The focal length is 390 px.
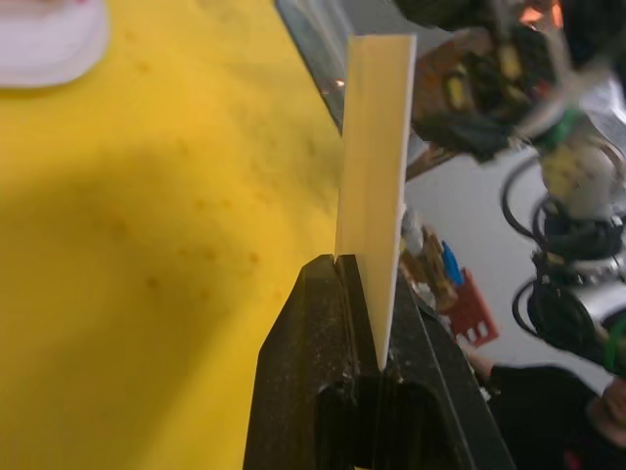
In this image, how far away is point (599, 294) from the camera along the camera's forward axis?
311mm

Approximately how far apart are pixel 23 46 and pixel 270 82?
0.666 feet

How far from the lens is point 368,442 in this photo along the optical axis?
0.060m

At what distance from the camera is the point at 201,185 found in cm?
18.7

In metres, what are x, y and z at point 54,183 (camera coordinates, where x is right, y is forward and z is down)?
(-0.085, 0.124, -0.017)

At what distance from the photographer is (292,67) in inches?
14.71

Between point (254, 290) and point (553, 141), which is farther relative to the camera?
point (553, 141)

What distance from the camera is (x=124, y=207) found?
0.143m

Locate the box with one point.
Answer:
(374, 197)

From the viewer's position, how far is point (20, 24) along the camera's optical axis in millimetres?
120

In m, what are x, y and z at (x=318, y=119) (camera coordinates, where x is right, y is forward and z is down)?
(0.003, 0.371, -0.112)

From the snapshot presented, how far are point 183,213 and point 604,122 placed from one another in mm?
285

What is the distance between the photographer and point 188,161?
0.186m

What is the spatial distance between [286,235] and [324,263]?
0.481 feet

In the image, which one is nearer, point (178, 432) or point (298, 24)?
point (178, 432)

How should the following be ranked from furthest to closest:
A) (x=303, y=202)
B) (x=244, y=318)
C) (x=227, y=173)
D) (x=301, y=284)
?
(x=303, y=202) > (x=227, y=173) > (x=244, y=318) > (x=301, y=284)

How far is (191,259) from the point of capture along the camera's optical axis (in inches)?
6.35

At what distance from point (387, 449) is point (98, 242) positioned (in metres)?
0.113
